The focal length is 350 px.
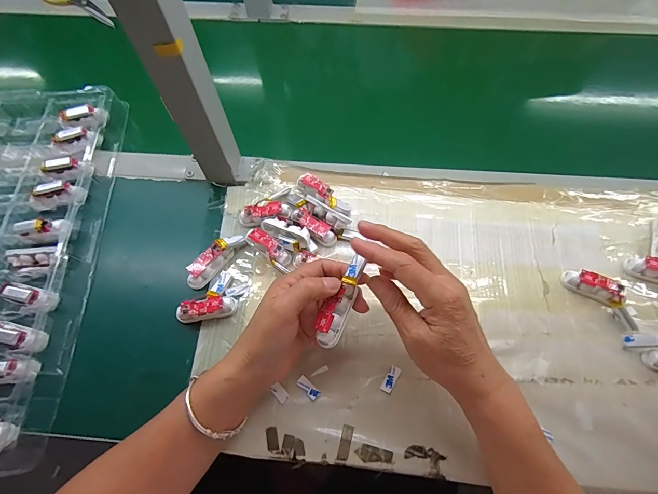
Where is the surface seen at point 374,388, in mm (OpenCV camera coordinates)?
(45, 139, 344)

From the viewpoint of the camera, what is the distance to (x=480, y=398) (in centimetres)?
26.4

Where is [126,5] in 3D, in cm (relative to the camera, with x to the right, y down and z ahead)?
(-15.6, -18.5, 27.0)

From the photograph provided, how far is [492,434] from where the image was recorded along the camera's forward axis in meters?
0.271

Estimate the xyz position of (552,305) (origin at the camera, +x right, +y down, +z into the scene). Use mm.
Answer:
(242, 64, 379)

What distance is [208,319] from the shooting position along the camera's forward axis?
0.375 metres

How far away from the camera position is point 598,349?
357 millimetres

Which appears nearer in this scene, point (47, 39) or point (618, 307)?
point (618, 307)

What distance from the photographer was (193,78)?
0.329 metres

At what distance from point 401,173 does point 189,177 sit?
278 mm

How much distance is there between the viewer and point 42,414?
13.06 inches

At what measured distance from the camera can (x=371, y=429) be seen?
0.329m

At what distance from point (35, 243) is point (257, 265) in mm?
264

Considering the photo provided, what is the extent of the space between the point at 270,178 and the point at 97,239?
219 millimetres

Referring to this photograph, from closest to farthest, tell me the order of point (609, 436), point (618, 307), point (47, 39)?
point (609, 436) → point (618, 307) → point (47, 39)

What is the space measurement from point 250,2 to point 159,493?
26.63 inches

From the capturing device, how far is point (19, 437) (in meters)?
0.319

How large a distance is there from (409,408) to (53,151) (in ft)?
1.781

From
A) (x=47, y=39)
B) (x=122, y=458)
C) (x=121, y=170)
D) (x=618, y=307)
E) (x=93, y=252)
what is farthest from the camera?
(x=47, y=39)

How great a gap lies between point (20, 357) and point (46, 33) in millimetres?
1233

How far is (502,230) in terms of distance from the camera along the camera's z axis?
42.0 cm

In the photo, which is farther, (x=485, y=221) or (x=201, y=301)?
(x=485, y=221)

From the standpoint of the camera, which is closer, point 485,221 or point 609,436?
point 609,436
